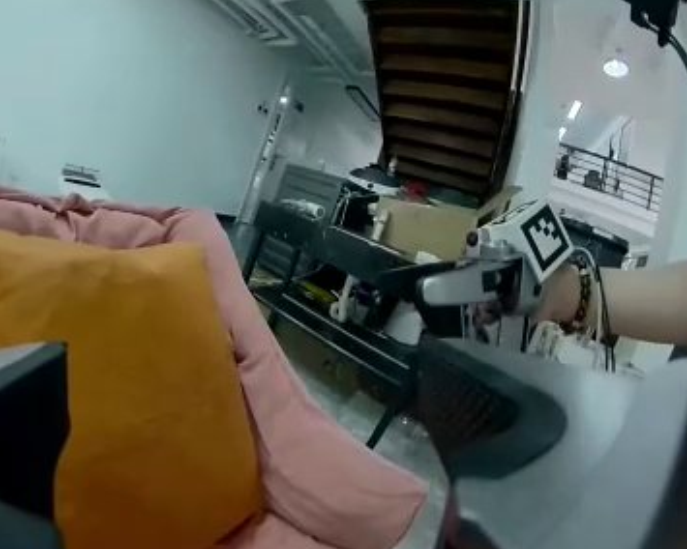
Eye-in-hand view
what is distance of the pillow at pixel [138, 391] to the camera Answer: about 0.9 feet
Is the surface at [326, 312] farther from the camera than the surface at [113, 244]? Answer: yes
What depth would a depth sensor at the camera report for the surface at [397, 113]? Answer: about 9.3 feet
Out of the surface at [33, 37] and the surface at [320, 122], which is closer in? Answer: the surface at [33, 37]
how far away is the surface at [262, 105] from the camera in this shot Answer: about 9.6 feet
